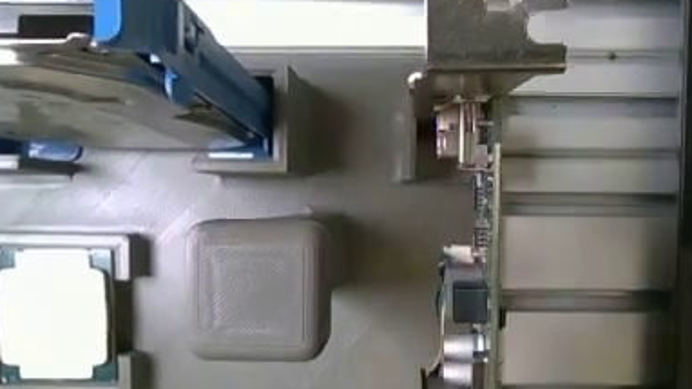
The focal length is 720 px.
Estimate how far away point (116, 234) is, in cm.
28.0
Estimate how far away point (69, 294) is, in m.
0.27
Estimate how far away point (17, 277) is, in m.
0.27
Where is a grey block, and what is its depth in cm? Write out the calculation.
Location: (258, 274)
Edge pixels: (189, 290), (330, 290)
Span in pixels = 330 - 189 = 141 px
Actual span ≈ 2.8 cm
Depth = focal length * actual span / span in pixels = 720 * 2.8 / 141 = 14.3 cm
